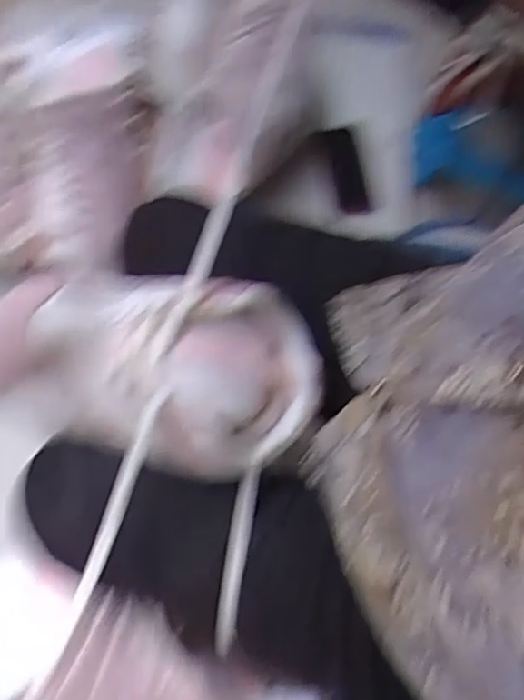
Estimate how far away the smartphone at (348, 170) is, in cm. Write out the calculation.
Edge pixels: (334, 128), (357, 213)
Real size across the view ≈ 15.7 cm
Apparent size = sqrt((357 - 334)^2 + (213 - 128)^2) = 88 px
Focal length ≈ 600 px
Depth = focal length * real size / apparent size = 600 * 15.7 / 88 = 107.0 cm
